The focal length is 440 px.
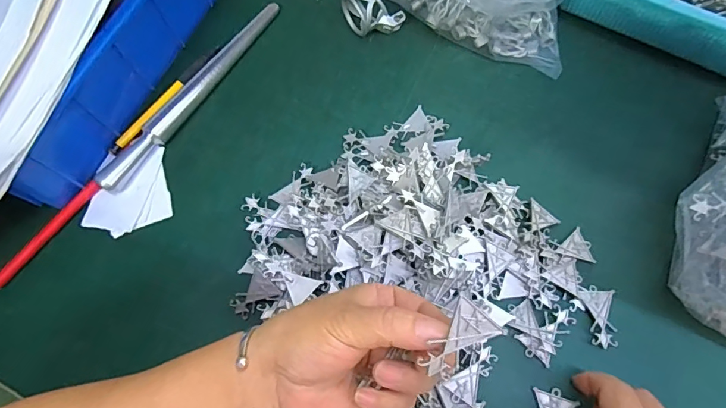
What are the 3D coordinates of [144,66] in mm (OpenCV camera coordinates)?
(-196, -124, 396)

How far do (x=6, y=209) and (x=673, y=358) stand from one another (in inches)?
21.28

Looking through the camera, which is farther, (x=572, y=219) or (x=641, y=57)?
(x=641, y=57)

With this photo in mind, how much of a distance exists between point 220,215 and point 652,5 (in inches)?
16.19

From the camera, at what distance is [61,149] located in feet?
1.190

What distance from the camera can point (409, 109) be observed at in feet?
1.325

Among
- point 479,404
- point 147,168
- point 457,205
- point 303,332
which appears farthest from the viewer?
point 147,168

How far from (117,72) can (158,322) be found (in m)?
0.211

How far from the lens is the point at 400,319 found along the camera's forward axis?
223 millimetres

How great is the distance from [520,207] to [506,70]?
0.468ft

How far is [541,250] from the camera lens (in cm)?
34.3

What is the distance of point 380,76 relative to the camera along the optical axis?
1.380 ft

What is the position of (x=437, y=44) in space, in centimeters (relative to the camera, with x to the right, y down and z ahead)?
(7.3, -15.7, 42.7)

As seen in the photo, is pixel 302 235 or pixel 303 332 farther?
pixel 302 235

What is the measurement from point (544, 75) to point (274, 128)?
0.258 m

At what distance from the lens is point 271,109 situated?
412mm

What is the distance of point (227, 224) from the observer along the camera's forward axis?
14.69 inches

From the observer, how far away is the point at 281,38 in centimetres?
44.0

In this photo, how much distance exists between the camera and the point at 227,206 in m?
0.381

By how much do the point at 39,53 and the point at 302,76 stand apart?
20.6 cm

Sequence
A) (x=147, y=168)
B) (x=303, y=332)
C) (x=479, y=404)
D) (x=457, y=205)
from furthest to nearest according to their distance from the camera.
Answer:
(x=147, y=168) > (x=457, y=205) > (x=479, y=404) > (x=303, y=332)

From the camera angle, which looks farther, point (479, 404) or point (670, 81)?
point (670, 81)

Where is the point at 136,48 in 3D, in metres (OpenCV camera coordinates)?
(-0.194, -0.134, 0.378)
